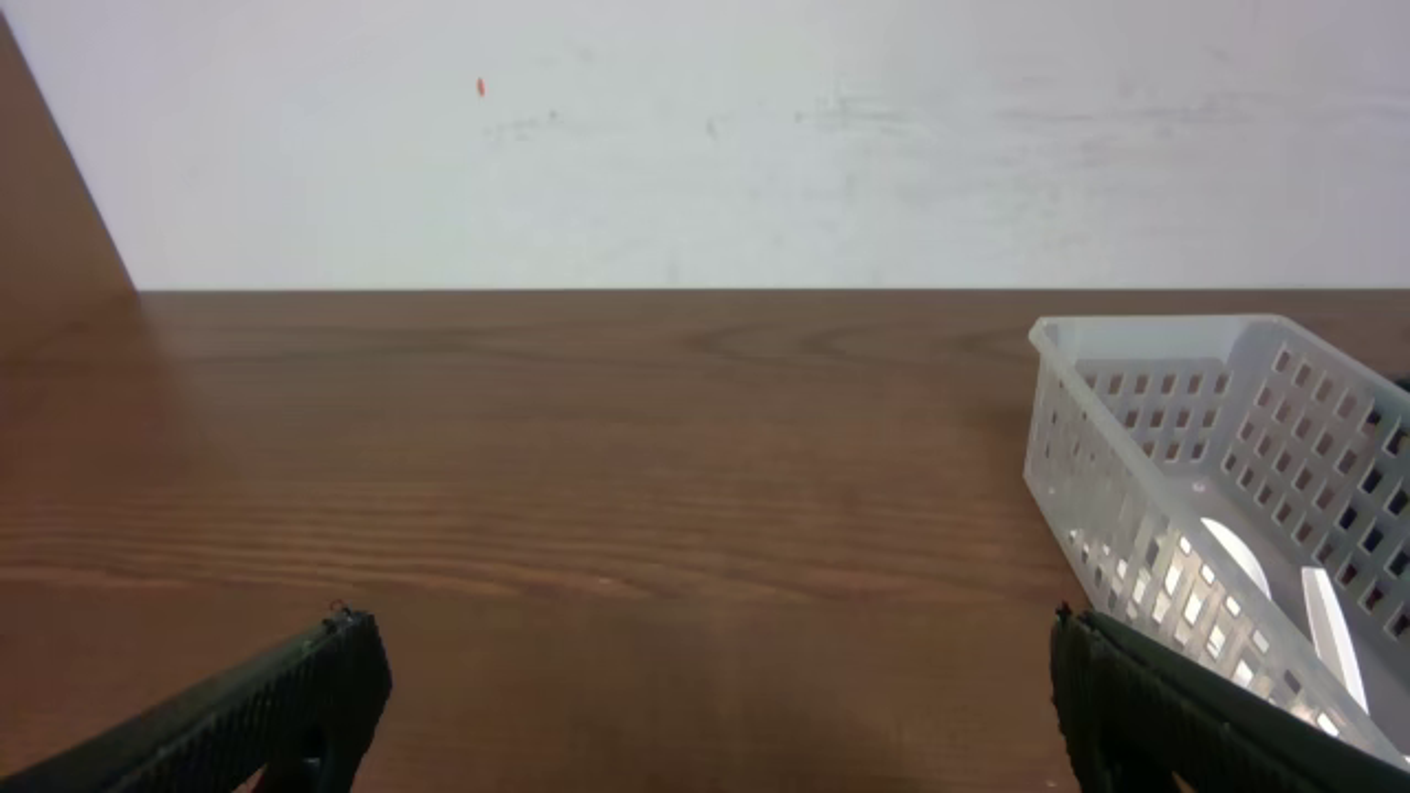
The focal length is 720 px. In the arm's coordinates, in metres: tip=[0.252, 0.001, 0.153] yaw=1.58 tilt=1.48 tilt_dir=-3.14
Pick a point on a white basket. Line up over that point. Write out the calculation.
White basket: pixel (1190, 450)
Where the gripper would land: below the image
Gap right in the image ≈ 0.256 m
Gap up in the image ≈ 0.246 m
Image right, in the arm's axes = (cos(yaw), sin(yaw)) = (cos(1.58), sin(1.58)) = (-0.009, 1.000)
Image up, in the arm's axes = (-sin(yaw), cos(yaw)) = (-1.000, -0.009)
Move = gap right × image right + gap up × image up = 0.256 × (-0.009, 1.000) + 0.246 × (-1.000, -0.009) = (-0.248, 0.254) m
Target = tip + move = (0.252, 0.001) + (-0.248, 0.254) = (0.004, 0.255) m
Distance to move = √((-0.248)² + 0.254²) = 0.355 m
Lined up already (within 0.02 m)? 0.355 ≥ 0.02, so no
